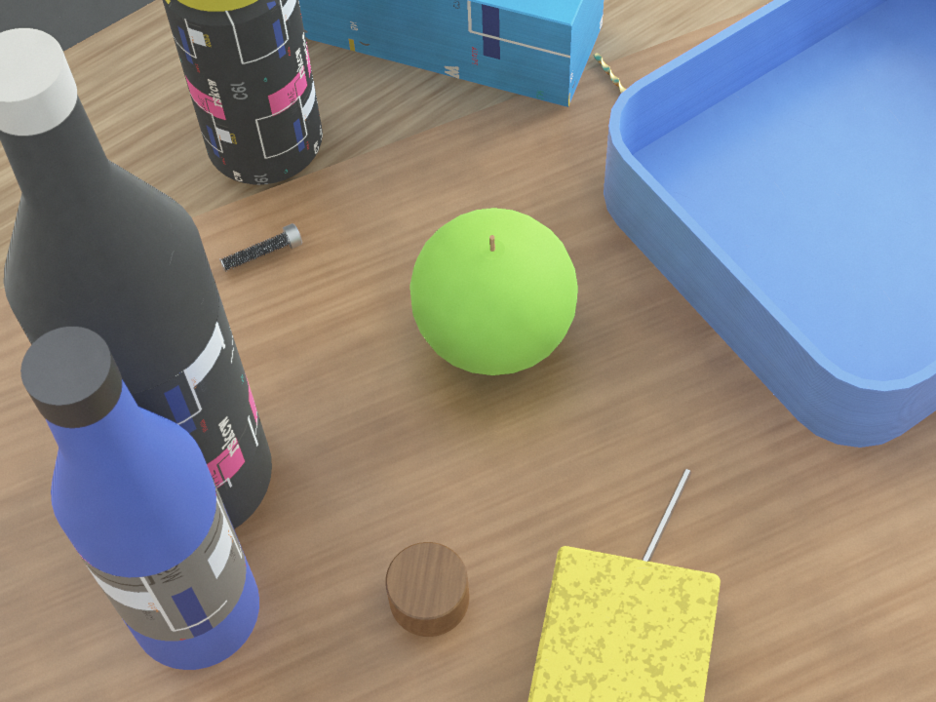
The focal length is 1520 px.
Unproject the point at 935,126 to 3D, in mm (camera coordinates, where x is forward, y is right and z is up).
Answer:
(827, 255, 122)

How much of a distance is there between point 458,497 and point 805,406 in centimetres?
17.2

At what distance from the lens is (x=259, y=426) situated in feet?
2.322

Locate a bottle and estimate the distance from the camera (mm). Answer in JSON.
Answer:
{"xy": [122, 270], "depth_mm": 545}

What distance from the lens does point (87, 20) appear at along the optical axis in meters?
1.872

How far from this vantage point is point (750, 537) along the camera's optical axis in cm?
71.4

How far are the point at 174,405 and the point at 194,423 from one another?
0.022 meters

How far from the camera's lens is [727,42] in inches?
31.32

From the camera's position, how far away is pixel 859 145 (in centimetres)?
82.2

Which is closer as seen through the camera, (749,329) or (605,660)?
(605,660)

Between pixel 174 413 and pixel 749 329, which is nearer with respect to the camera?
pixel 174 413

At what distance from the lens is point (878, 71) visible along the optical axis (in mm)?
847

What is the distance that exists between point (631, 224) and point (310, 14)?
0.731 ft

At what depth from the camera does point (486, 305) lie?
2.305 feet

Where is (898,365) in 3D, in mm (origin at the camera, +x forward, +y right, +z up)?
(754, 214, -7)

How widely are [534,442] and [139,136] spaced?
28.9 cm

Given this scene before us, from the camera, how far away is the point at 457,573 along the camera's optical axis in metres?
0.684

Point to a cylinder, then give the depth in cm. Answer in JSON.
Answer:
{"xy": [427, 589], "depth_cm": 68.1}

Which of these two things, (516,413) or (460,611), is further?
(516,413)
